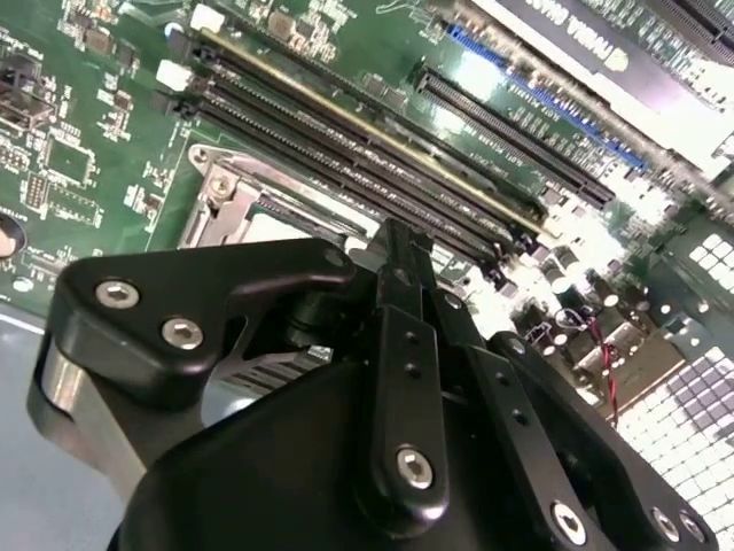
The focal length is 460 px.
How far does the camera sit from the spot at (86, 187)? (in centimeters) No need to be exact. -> 19 cm
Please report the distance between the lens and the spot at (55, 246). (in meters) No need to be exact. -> 0.20 m
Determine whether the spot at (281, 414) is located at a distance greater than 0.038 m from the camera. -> yes
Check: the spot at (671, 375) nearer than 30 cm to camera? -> yes
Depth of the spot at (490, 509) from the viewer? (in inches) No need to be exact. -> 3 in
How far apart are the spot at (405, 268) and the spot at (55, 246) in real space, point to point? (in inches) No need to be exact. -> 7 in
